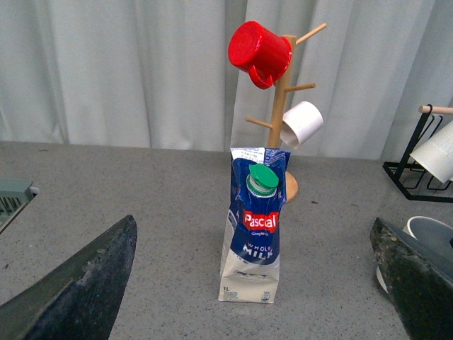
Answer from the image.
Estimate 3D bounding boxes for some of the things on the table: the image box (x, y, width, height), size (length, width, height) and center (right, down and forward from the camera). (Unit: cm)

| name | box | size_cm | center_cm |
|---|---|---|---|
| blue and white milk carton | [219, 148, 70, 155] | [7.3, 6.9, 20.0] | [2.9, 8.5, 33.1] |

